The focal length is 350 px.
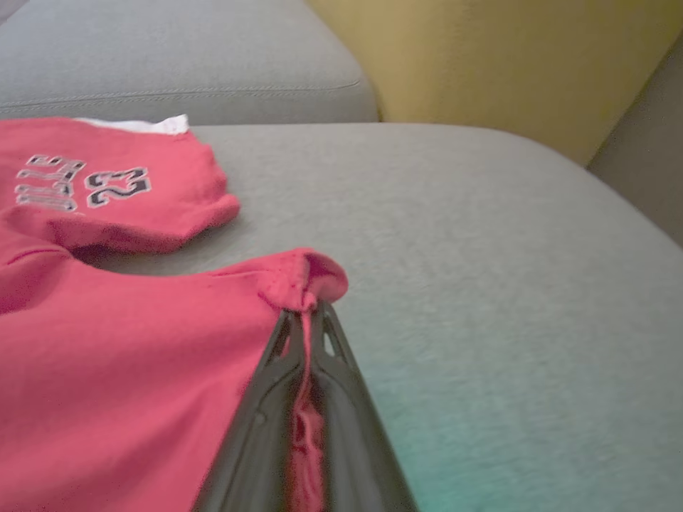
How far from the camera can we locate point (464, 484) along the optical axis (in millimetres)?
111

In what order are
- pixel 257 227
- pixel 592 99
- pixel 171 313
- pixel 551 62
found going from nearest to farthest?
1. pixel 171 313
2. pixel 257 227
3. pixel 551 62
4. pixel 592 99

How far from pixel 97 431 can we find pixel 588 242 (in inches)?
10.08

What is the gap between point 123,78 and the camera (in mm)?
383

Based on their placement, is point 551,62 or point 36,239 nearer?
point 36,239

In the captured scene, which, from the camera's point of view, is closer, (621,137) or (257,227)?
(257,227)

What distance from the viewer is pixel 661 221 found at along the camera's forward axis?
19.44 inches

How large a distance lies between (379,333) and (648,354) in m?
0.125

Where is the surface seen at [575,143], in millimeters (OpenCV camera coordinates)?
(315, -151, 515)

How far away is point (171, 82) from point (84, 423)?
41.2cm

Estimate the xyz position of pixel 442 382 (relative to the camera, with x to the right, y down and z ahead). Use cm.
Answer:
(3.8, 4.8, 13.5)

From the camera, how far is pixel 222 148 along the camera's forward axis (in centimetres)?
24.0

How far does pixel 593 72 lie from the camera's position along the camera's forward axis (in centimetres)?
44.1

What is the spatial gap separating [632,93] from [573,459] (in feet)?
1.739

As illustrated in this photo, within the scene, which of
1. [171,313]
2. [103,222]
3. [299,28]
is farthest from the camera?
[299,28]

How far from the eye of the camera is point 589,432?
133mm

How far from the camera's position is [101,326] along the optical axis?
99 millimetres

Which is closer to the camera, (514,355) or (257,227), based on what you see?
(514,355)

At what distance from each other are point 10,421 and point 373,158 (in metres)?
0.234

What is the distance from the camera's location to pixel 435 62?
0.434 metres

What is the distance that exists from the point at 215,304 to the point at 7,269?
0.240 feet

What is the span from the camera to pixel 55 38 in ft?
1.335

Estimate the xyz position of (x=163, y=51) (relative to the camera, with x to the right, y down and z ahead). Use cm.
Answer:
(-21.3, -24.5, 41.4)
